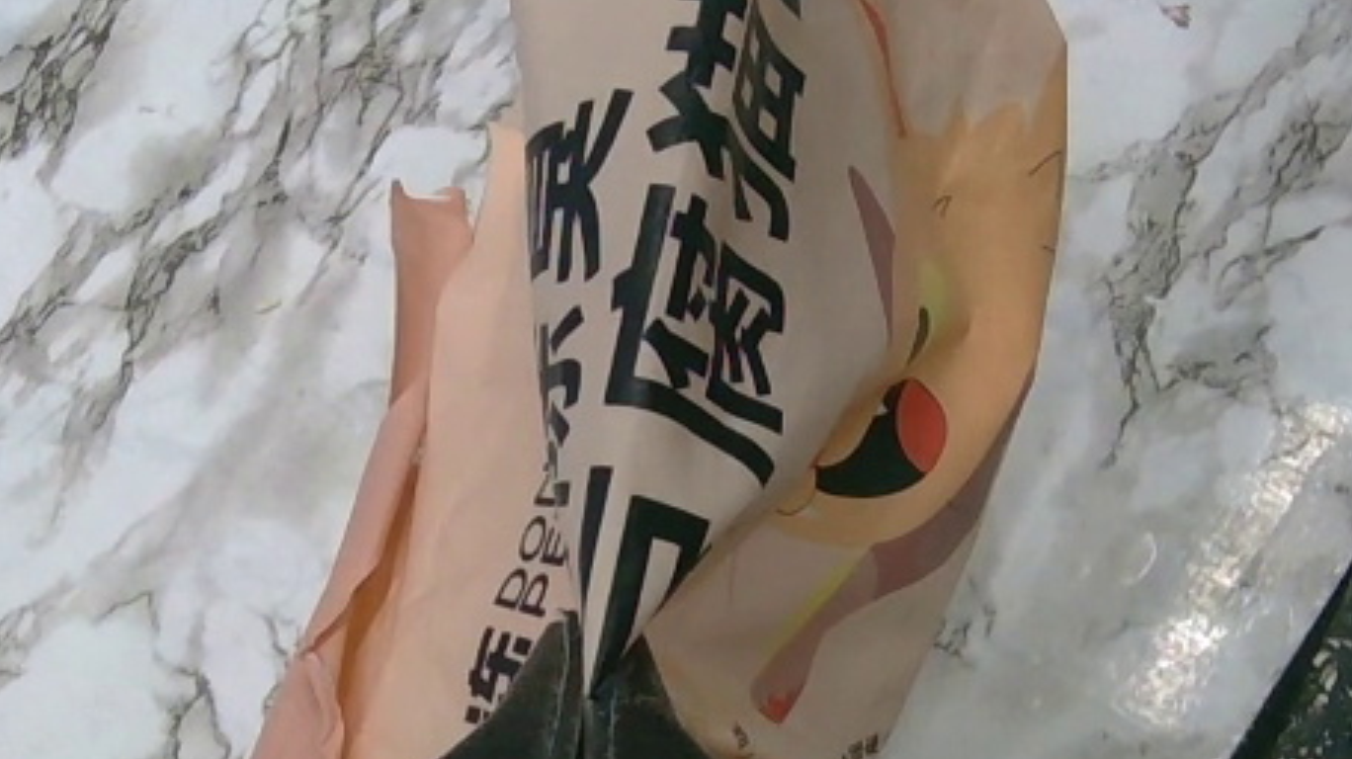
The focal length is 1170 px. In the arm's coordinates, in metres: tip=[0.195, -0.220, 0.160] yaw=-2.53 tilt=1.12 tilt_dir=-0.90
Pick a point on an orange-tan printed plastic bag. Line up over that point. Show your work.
Orange-tan printed plastic bag: at (775, 271)
Spot straight below the gripper: (598, 655)
Error right in the picture ≈ 0.024 m
Error up in the picture ≈ 0.044 m
Picture right, in the arm's axes = (cos(yaw), sin(yaw)) = (cos(-2.53), sin(-2.53)) = (-0.819, -0.574)
Picture up, in the arm's axes = (-sin(yaw), cos(yaw)) = (0.574, -0.819)
Move = error right × picture right + error up × picture up = 0.024 × (-0.819, -0.574) + 0.044 × (0.574, -0.819) = (0.006, -0.050) m
Goal = tip + move = (0.195, -0.220) + (0.006, -0.050) = (0.201, -0.270) m
Length of the move = √(0.006² + (-0.050)²) = 0.050 m
Lined up before moving (within 0.02 m)? 0.050 ≥ 0.02, so no
